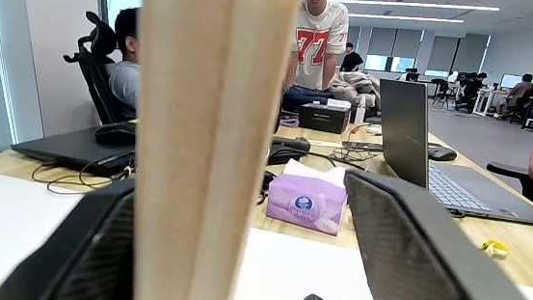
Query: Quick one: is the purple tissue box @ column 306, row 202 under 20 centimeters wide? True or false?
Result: true
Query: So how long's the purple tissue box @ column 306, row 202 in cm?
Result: approx. 12.0 centimeters
